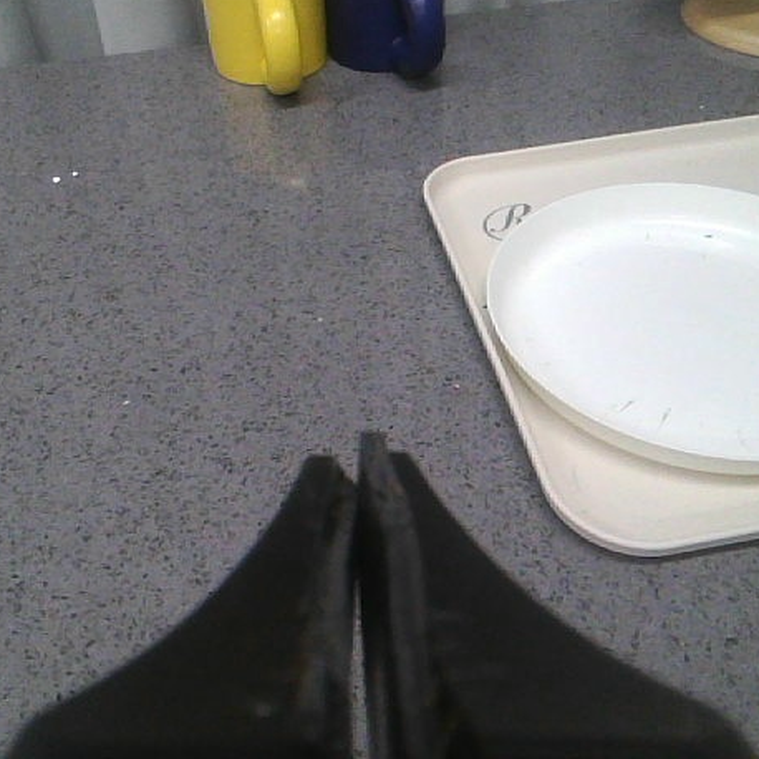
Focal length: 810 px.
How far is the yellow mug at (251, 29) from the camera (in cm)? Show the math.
Real span ≈ 8.1 cm
Edge pixels: (209, 29), (323, 29)
Span in pixels = 323 − 209 = 114 px
Distance = focal length × real span / span in pixels = 810 × 8.1 / 114 = 57.6 cm
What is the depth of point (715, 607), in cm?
27.9
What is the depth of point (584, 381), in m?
0.354
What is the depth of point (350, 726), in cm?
8.0
